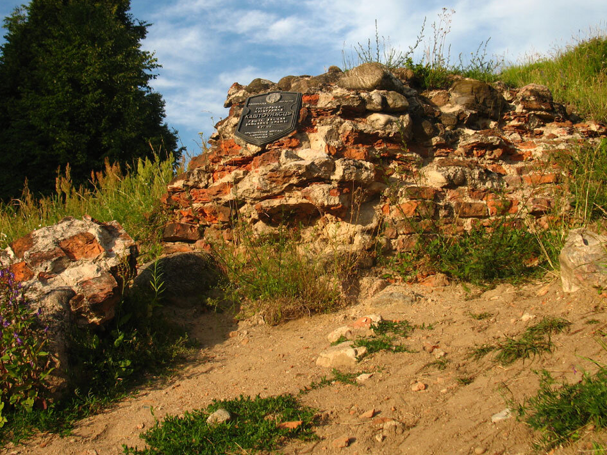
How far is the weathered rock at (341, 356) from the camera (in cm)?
339.1
